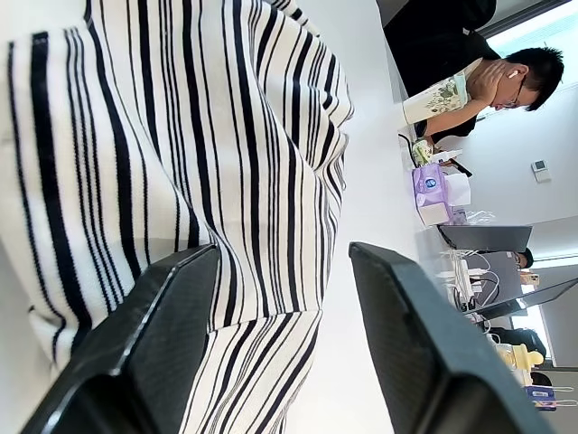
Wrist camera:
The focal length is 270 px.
### how far away is point (x=166, y=297) from the camera in this shot
Options: 65.0 cm | 30.0 cm | 13.8 cm | 6.4 cm
6.4 cm

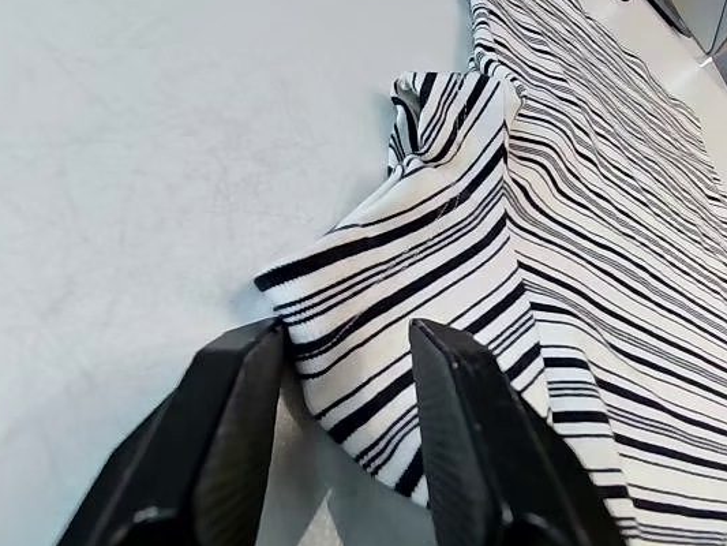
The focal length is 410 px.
### how far away is point (x=63, y=249) from the camera in this shot
Options: 15.1 cm | 8.9 cm
8.9 cm

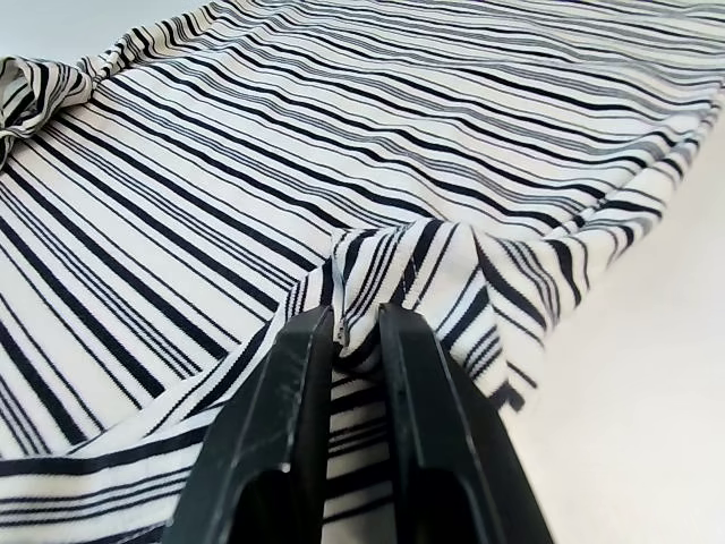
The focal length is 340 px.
### how far away is point (x=446, y=291) from the camera in this shot
Options: 3.2 cm | 5.6 cm | 9.7 cm
9.7 cm

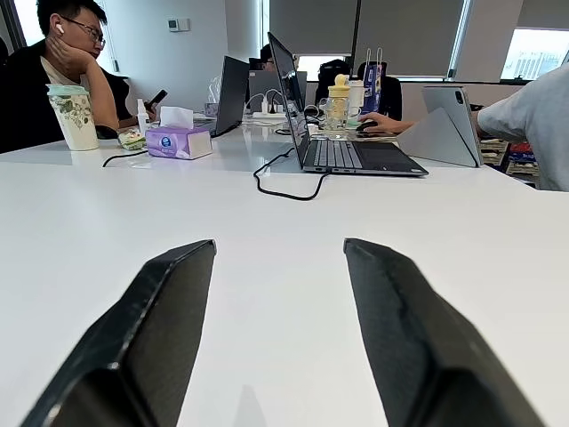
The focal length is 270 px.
### how far away is point (x=374, y=365) from the camera in this shot
Options: 14.8 cm | 28.3 cm | 54.4 cm | 7.7 cm
7.7 cm

